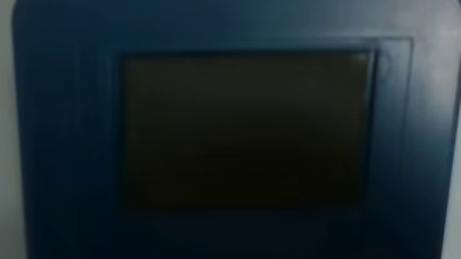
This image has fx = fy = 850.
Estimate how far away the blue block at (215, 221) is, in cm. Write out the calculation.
Actual span ≈ 5.2 cm
Opposite edges: (27, 221), (443, 221)
Apparent span = 443 − 27 = 416 px
Depth = focal length × actual span / apparent span = 850 × 5.2 / 416 = 10.6 cm
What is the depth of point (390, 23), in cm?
9.9
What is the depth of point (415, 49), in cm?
10.1
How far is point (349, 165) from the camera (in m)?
0.104
